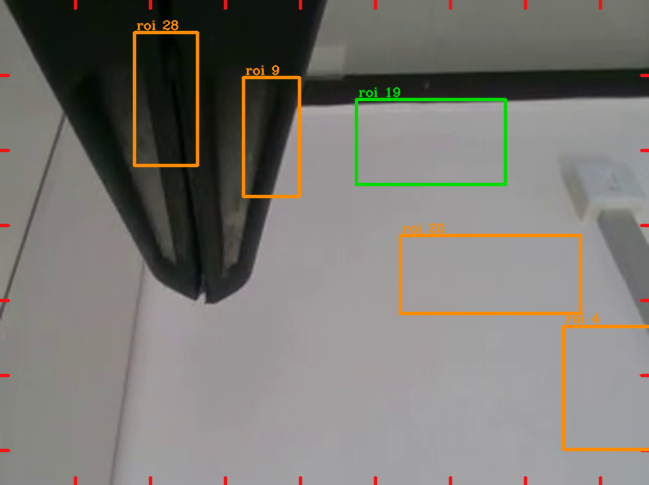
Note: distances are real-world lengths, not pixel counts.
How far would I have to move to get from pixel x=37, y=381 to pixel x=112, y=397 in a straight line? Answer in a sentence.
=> The vector from pixel x=37, y=381 to pixel x=112, y=397 has a length of 19 centimeters.
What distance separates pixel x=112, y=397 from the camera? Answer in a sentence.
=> The distance between the camera and pixel x=112, y=397 comes out to 59 centimeters.
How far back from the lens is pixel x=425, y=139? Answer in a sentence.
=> Pixel x=425, y=139 lies at roughly 93 centimeters from the camera.
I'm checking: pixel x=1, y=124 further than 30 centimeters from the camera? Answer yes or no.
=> Yes
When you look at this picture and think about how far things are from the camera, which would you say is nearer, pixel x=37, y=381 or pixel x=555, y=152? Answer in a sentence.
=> Pixel x=37, y=381 and pixel x=555, y=152 differ in depth, and the closer of them is pixel x=37, y=381.
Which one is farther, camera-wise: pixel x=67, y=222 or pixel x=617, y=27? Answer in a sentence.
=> Ranking pixel x=67, y=222 and pixel x=617, y=27 by depth, the farther comes out as pixel x=617, y=27.
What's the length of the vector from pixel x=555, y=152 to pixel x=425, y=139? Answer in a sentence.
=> Between pixel x=555, y=152 and pixel x=425, y=139, the distance is 17 centimeters.
